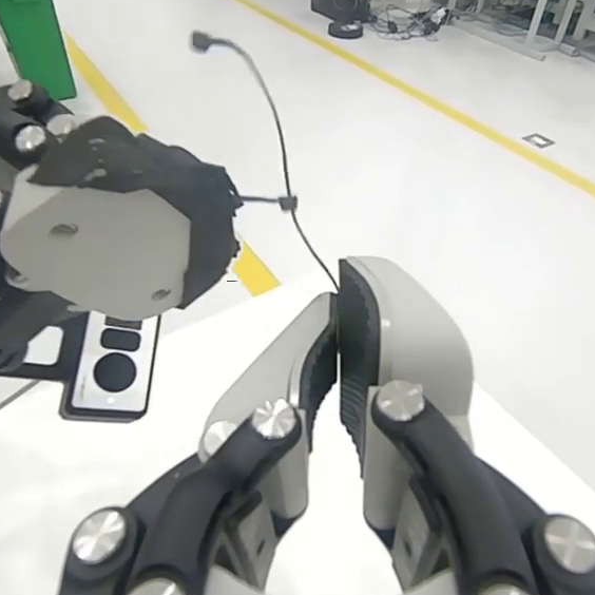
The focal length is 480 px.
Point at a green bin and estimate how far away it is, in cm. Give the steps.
Pixel: (20, 0)
Edge pixels: (6, 45), (57, 21)
Apparent size = sqrt((57 - 6)^2 + (45 - 21)^2) = 56 px
True size ≈ 23.4 cm
Distance from the camera = focal length * true size / apparent size = 480 * 23.4 / 56 = 200.6 cm
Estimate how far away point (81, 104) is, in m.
2.182
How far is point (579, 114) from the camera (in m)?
2.594
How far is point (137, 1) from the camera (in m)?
3.375
